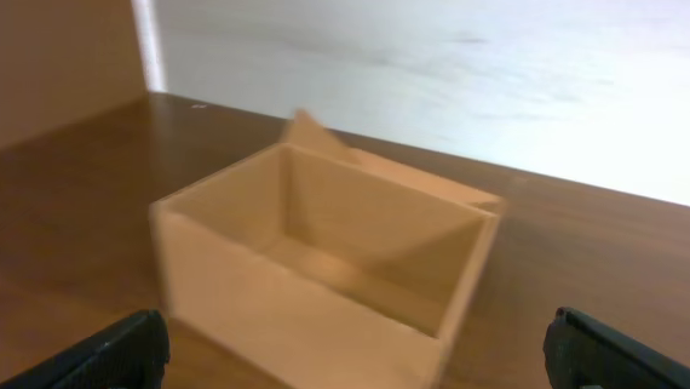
Seen from the camera, pixel (274, 362) lies at a depth of 26 centimeters.
Depth-wise, of pixel (97, 147) and pixel (425, 262), the nearer is pixel (425, 262).
From where the picture was taken, pixel (604, 370) is about 7 centimeters away.
From the look of it, pixel (52, 244) is 36 centimeters from the camera.
Relative to the camera, pixel (52, 183) is deeper than pixel (404, 252) by 11 centimeters.
